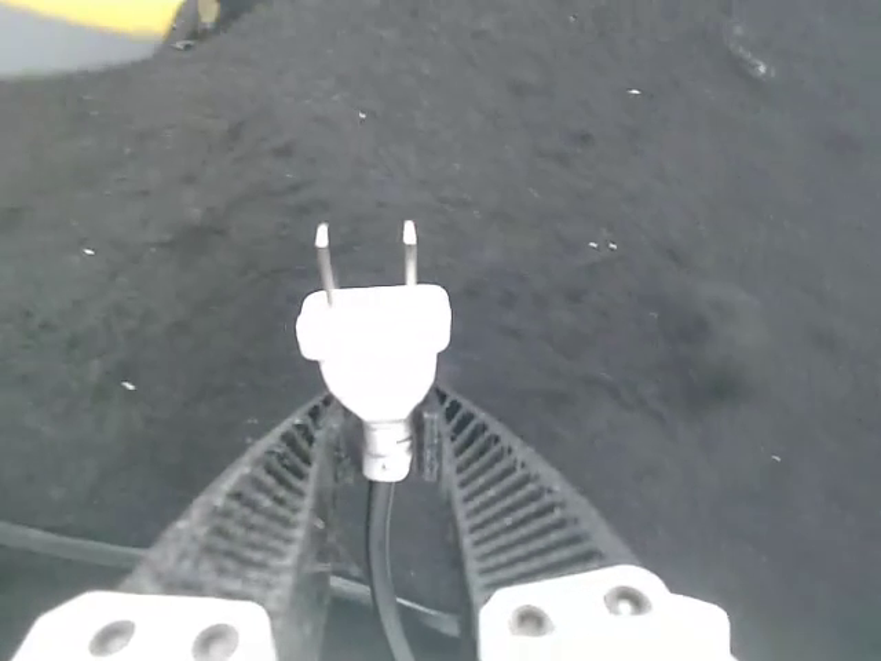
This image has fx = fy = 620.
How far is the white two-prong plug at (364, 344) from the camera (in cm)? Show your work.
Physical span: about 2.6 cm
Endpoints: (296, 329), (436, 361)
Apparent span = sqrt((436 - 296)^2 + (361 - 329)^2) = 144 px
Distance = focal length * physical span / apparent span = 620 * 2.6 / 144 = 11.2 cm
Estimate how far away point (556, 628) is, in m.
0.072
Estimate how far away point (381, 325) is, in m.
0.110
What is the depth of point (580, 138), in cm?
21.5
